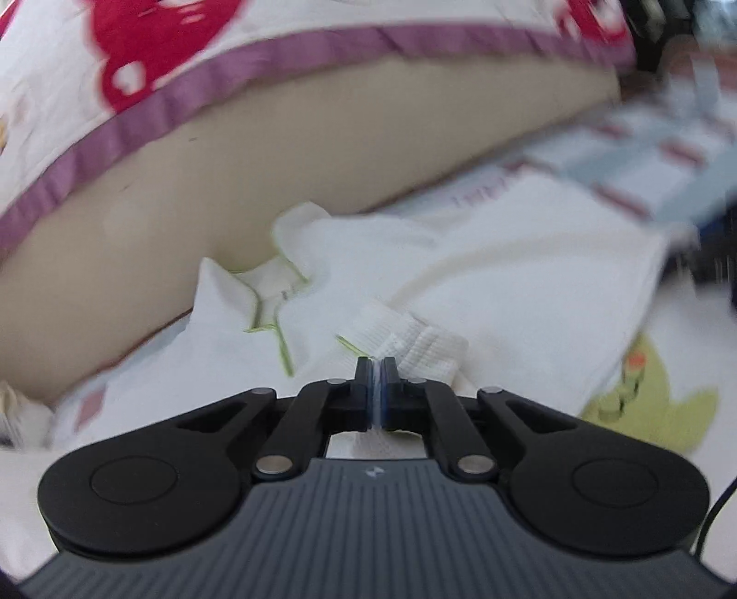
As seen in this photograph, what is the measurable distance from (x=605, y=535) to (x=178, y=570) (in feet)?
0.23

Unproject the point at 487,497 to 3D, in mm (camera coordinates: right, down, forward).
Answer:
(21, 35, 53)

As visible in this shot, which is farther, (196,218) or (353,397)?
(196,218)

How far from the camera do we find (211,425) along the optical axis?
8.0cm

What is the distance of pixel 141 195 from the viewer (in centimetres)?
32.0

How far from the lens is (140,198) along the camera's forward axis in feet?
1.06

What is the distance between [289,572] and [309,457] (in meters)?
0.03

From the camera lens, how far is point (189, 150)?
0.986 ft

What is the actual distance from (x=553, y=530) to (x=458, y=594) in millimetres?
21

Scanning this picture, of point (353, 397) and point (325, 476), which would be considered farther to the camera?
point (353, 397)

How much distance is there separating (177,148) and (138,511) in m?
0.37

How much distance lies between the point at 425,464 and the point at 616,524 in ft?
0.14

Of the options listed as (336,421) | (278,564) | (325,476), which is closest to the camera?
(278,564)

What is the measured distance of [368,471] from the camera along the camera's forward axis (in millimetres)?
62

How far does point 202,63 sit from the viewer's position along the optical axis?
0.804 ft

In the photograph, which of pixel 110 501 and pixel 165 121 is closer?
pixel 110 501

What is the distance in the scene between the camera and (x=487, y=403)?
9.0 centimetres

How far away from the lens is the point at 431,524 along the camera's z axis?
1.91 inches

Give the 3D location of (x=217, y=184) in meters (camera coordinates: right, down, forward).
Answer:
(-0.169, -0.130, 0.328)

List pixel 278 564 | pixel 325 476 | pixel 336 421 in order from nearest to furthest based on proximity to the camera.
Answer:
pixel 278 564
pixel 325 476
pixel 336 421

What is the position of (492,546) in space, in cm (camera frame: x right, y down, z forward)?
(1.9, 3.9, 4.3)

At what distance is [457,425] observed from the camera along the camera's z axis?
0.08 m
